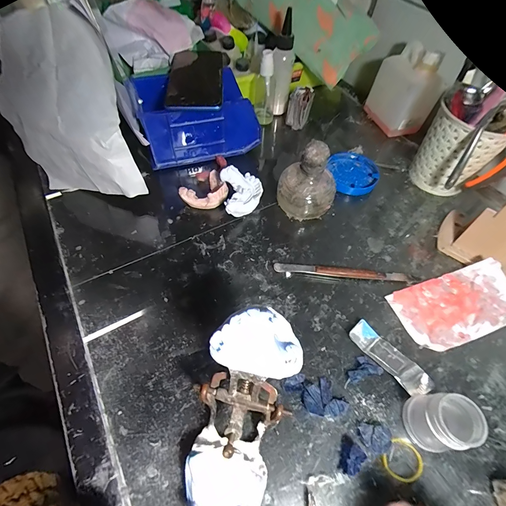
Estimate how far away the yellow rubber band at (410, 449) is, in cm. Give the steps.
Opposite edges: (382, 454), (419, 478)
Physical size ≈ 3.8 cm
Apparent size = √((419 − 382)² + (478 − 454)²) = 44 px
Focal length ≈ 290 px
Depth = focal length × physical size ÷ apparent size = 290 × 3.8 ÷ 44 = 25.0 cm
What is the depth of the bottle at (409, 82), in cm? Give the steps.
Opposite edges: (435, 51), (386, 135)
Physical size ≈ 16.5 cm
Apparent size = √((435 − 386)² + (135 − 51)²) = 97 px
Depth = focal length × physical size ÷ apparent size = 290 × 16.5 ÷ 97 = 49.3 cm
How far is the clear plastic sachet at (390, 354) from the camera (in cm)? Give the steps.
Opposite edges: (354, 325), (428, 393)
Physical size ≈ 10.1 cm
Apparent size = √((428 − 354)² + (393 − 325)²) = 100 px
Depth = focal length × physical size ÷ apparent size = 290 × 10.1 ÷ 100 = 29.3 cm
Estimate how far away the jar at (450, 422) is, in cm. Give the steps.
Opposite edges: (402, 423), (487, 423)
Physical size ≈ 7.3 cm
Apparent size = 487 − 402 = 85 px
Depth = focal length × physical size ÷ apparent size = 290 × 7.3 ÷ 85 = 24.9 cm
